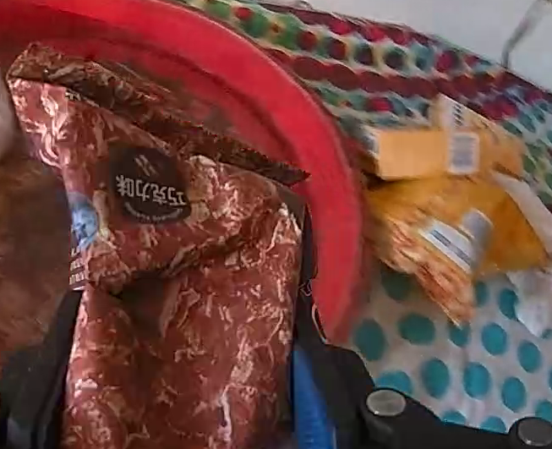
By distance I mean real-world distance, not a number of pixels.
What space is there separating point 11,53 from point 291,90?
0.656 ft

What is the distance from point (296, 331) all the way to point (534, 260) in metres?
0.264

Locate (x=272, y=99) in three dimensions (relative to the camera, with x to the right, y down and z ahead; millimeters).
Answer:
(-1, -86, 354)

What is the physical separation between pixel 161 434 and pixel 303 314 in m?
0.038

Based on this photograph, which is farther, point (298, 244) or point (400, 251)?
point (400, 251)

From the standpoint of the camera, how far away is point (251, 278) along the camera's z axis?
0.107m

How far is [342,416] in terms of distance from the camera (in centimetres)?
7.9

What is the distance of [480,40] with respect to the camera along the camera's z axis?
0.464 metres

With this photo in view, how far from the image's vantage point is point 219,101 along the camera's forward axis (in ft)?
1.171

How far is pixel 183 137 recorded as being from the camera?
0.120 meters

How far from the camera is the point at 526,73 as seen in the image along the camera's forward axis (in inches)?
19.53

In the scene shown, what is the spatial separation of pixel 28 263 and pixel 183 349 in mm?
185

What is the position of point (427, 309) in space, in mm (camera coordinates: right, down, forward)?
(96, 55, 316)

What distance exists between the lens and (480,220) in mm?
280

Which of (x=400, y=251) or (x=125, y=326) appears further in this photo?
(x=400, y=251)

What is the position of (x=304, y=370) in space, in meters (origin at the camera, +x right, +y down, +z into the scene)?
(0.006, 0.027, 0.093)

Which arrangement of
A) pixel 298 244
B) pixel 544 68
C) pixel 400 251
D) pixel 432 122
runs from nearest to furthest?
1. pixel 298 244
2. pixel 400 251
3. pixel 432 122
4. pixel 544 68

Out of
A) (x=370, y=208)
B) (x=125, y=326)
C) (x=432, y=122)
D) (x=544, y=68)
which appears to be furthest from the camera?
(x=544, y=68)

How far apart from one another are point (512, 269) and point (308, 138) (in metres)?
0.163

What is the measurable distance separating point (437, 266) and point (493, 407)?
10.6 cm

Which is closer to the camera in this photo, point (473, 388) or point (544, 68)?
point (473, 388)

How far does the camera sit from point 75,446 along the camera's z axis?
0.076m

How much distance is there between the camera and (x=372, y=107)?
412 millimetres
